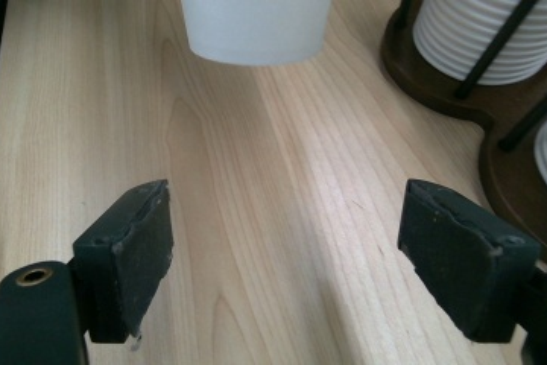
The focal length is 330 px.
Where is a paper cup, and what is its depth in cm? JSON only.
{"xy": [245, 32], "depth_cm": 10.5}
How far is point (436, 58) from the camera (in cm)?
19.0
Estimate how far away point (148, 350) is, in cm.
14.6
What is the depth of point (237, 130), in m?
0.198
